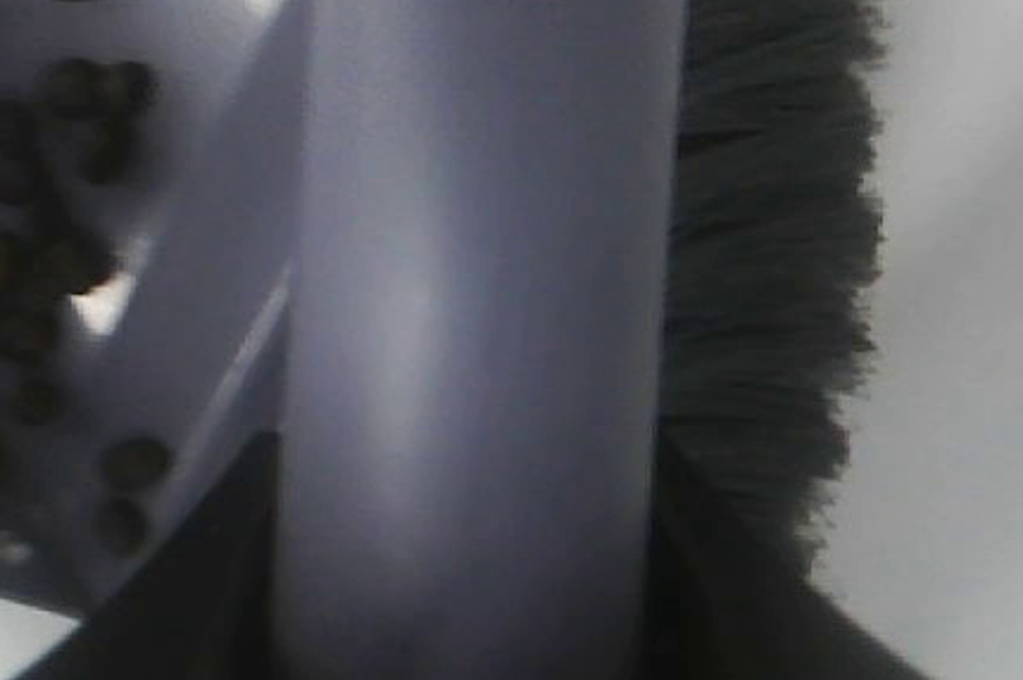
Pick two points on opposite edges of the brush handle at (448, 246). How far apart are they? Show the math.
True size ≈ 2.9 cm
Edge pixels: (300, 238), (661, 259)
Size in the image = √((661 - 300)² + (259 - 238)²) = 362 px
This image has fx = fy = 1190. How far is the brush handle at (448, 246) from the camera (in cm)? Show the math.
Distance from the camera = focal length · true size / size in the image = 1190 · 2.9 / 362 = 9.5 cm
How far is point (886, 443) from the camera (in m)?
0.165
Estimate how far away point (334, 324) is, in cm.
9.2
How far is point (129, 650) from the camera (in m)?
0.078
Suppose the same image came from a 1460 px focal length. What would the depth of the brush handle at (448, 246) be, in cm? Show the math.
Distance from the camera = focal length · true size / size in the image = 1460 · 2.9 / 362 = 11.7 cm
